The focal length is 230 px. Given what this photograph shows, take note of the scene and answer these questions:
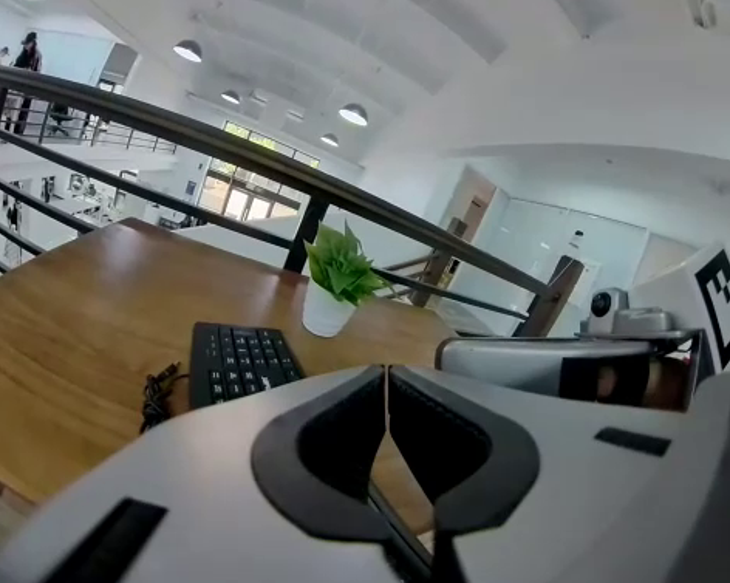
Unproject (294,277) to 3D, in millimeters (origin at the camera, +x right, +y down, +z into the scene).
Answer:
(-191, -35, 626)

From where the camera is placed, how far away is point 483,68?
2168 mm

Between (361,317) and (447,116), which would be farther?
(447,116)

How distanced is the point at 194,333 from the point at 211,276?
206mm

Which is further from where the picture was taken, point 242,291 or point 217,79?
point 217,79

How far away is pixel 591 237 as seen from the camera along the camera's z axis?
7.789 feet

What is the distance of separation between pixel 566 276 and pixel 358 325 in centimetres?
158.0

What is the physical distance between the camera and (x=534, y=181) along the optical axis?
2.730 metres

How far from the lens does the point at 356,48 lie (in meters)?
2.584

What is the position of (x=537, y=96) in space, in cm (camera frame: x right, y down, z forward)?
(174.0, -191.6, 148.4)

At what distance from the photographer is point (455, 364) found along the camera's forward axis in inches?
4.19

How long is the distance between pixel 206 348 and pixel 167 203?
55.6 centimetres

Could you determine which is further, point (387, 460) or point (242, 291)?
point (242, 291)

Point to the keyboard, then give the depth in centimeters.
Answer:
[240, 362], 28.1 centimeters

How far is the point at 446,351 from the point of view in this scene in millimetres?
109

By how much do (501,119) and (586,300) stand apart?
2611 mm

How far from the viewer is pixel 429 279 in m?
2.685

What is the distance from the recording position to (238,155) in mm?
522
